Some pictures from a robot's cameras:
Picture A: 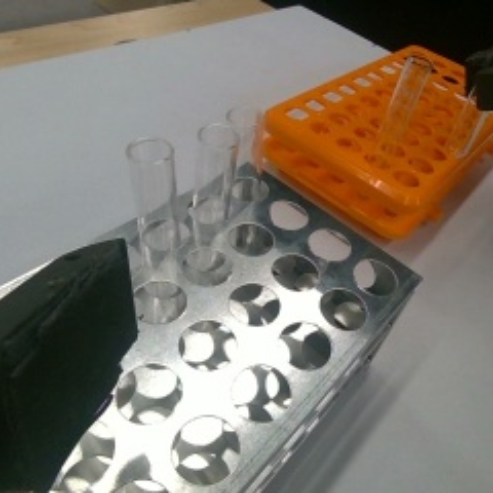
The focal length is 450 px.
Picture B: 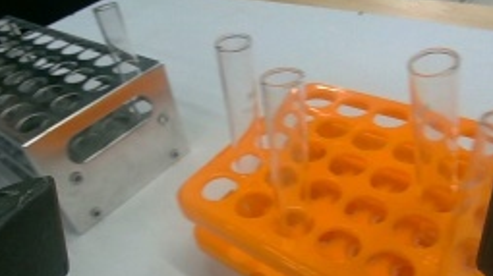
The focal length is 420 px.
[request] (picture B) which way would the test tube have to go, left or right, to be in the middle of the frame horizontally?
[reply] Left.
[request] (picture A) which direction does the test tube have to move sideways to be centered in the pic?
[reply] Right.
